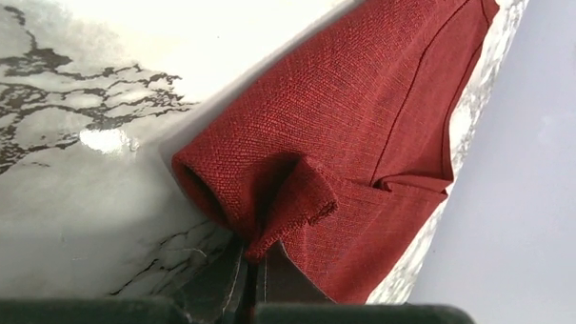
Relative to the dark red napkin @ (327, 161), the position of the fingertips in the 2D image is lower.
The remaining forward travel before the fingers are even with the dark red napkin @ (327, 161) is 4.1 cm.
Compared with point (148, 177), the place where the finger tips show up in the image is lower.
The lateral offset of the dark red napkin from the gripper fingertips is 3.1 cm right.
